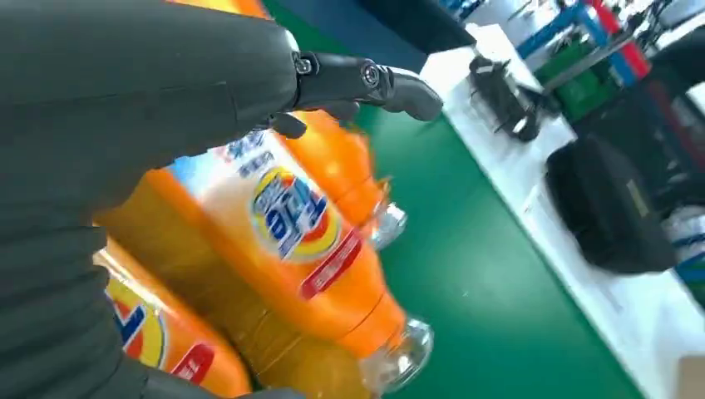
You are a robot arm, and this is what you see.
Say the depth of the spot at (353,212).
Approx. 29.2 cm.

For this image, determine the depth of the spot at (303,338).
Approx. 26.6 cm.

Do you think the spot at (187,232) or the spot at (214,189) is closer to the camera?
The spot at (214,189).

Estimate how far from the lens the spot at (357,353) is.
Approx. 24.4 cm.

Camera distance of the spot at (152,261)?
Approx. 22.9 cm.

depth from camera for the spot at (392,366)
Approx. 24.5 cm.

